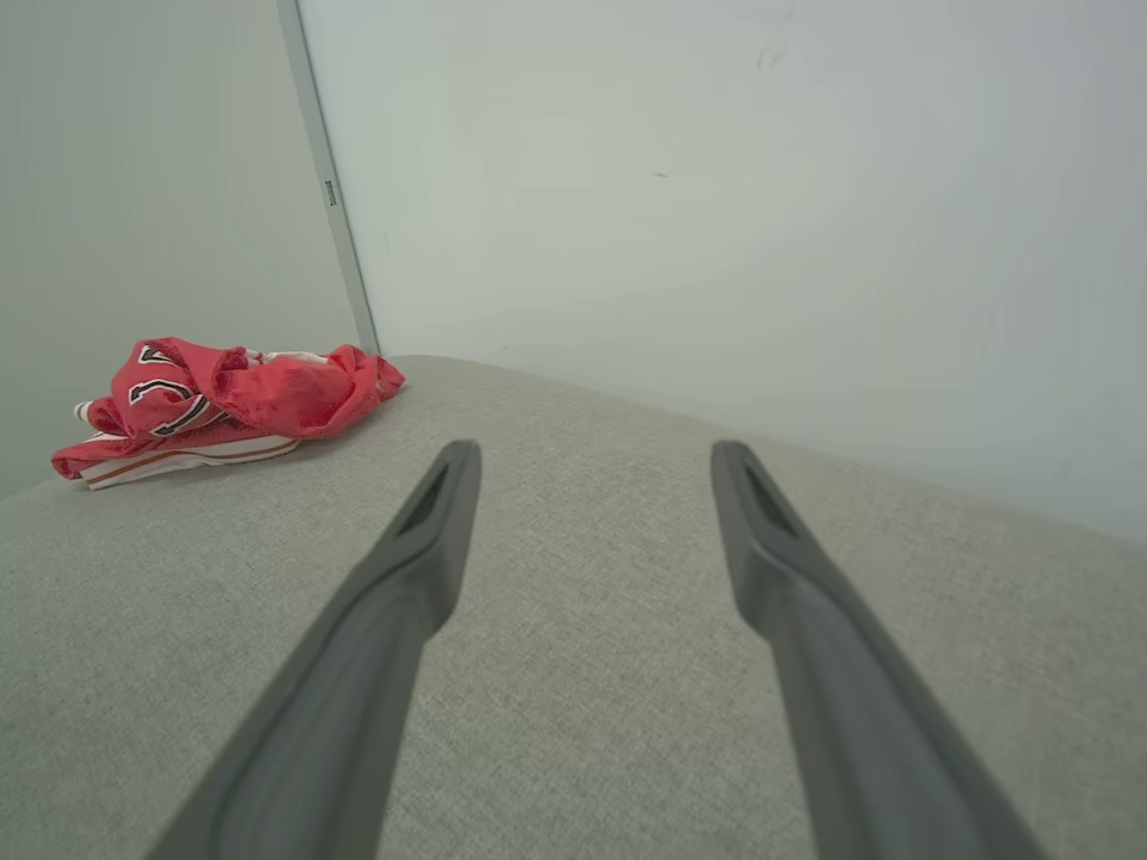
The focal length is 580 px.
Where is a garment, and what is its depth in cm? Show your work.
Position in the image: (222, 399)
Opposite edges: (215, 348), (236, 464)
Size in pixels = √((236 - 215)² + (464 - 348)²) = 118 px
Physical size ≈ 8.1 cm
Distance from the camera = focal length · physical size / size in pixels = 580 · 8.1 / 118 = 39.8 cm
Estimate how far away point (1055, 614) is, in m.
0.242
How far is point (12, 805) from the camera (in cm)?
20.4
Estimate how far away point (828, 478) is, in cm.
35.5
